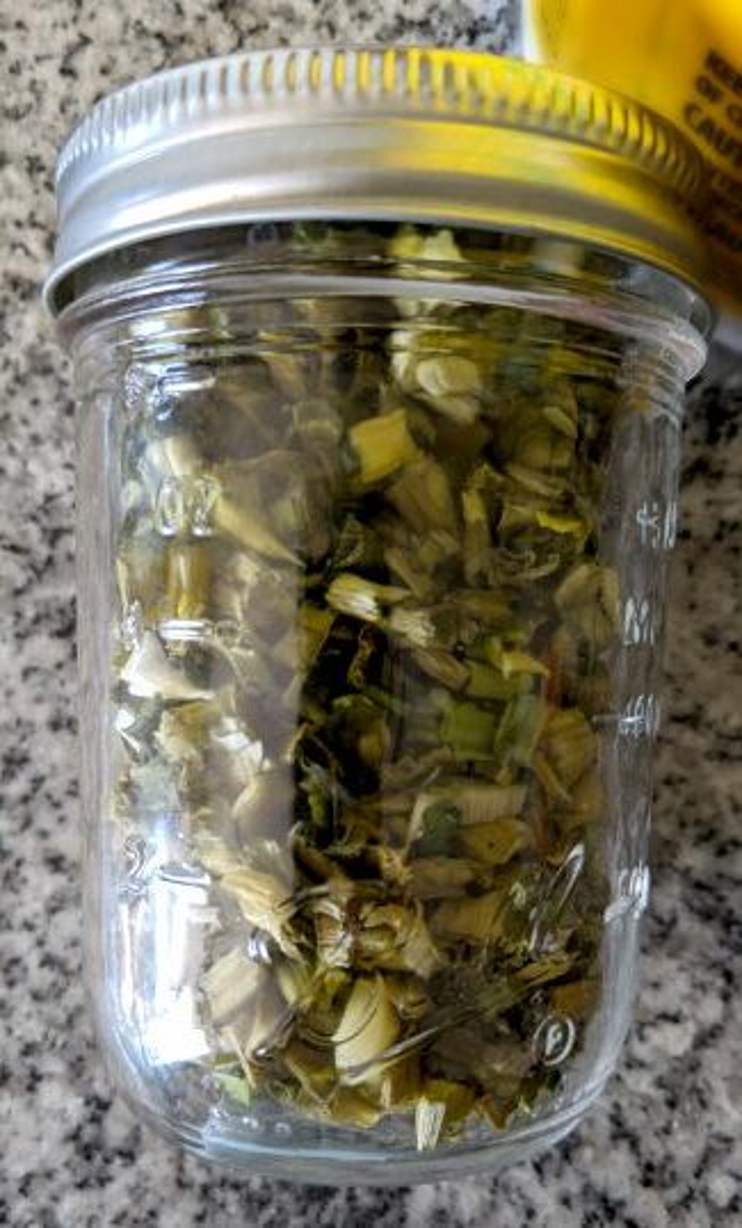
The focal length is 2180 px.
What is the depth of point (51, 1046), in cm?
29.3
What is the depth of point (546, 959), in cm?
24.0
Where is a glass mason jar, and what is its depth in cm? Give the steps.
Location: (368, 596)
Endpoints: (359, 1172), (386, 58)
Apparent size = √((386 - 359)² + (1172 - 58)²) = 1114 px
Actual size ≈ 11.9 cm
Depth = focal length × actual size / apparent size = 2180 × 11.9 / 1114 = 23.3 cm
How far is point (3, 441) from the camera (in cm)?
29.4
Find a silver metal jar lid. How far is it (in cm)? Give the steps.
Location: (375, 154)
Endpoints: (65, 149), (699, 163)
Apparent size = √((699 - 65)² + (163 - 149)²) = 634 px
Actual size ≈ 6.5 cm
Depth = focal length × actual size / apparent size = 2180 × 6.5 / 634 = 22.4 cm
